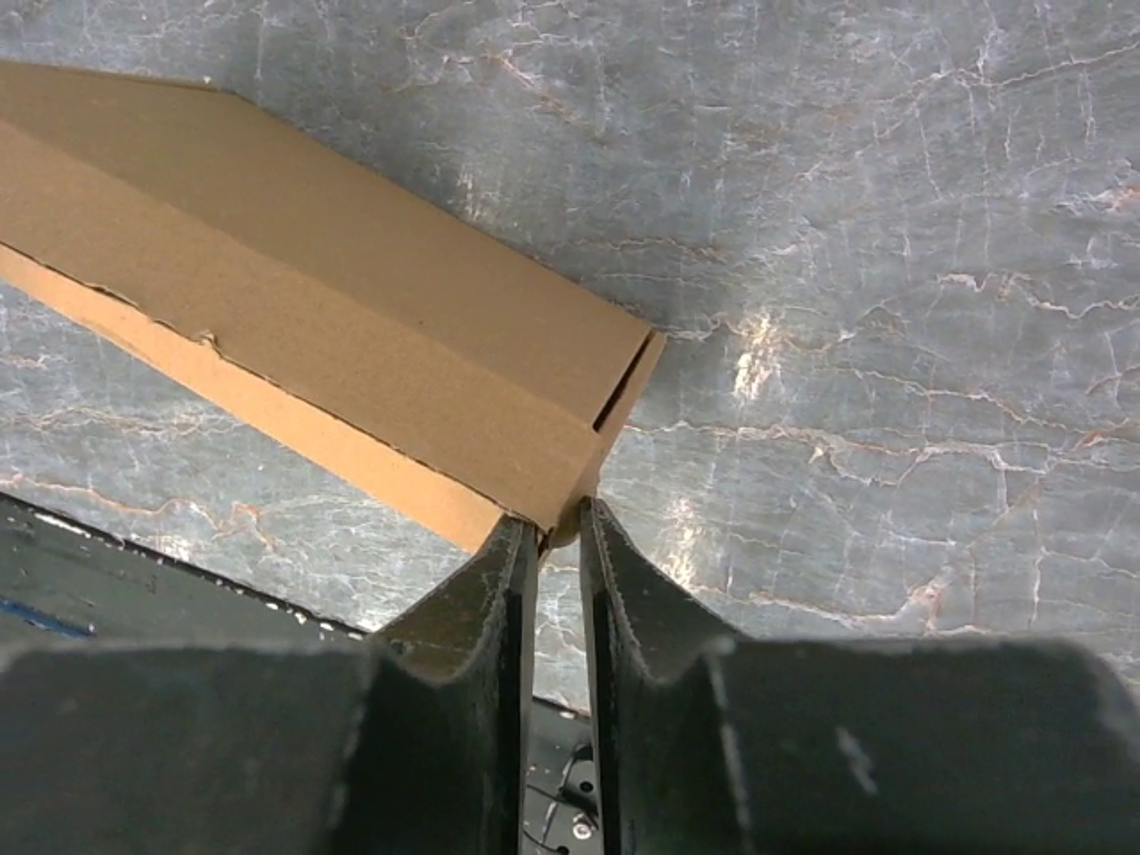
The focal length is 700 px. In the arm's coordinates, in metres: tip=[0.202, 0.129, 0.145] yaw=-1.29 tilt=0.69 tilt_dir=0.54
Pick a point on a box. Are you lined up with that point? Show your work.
Box: at (341, 341)
Spot straight below the gripper: (556, 513)
Gap right in the picture ≈ -0.048 m
Gap up in the picture ≈ 0.036 m
Picture right, in the arm's axes = (cos(yaw), sin(yaw)) = (cos(-1.29), sin(-1.29)) = (0.277, -0.961)
Picture up, in the arm's axes = (-sin(yaw), cos(yaw)) = (0.961, 0.277)
Move = gap right × picture right + gap up × picture up = -0.048 × (0.277, -0.961) + 0.036 × (0.961, 0.277) = (0.021, 0.056) m
Goal = tip + move = (0.202, 0.129) + (0.021, 0.056) = (0.223, 0.185) m
Distance to move = √(0.021² + 0.056²) = 0.060 m
Lined up (within 0.02 m)? 0.060 ≥ 0.02, so no
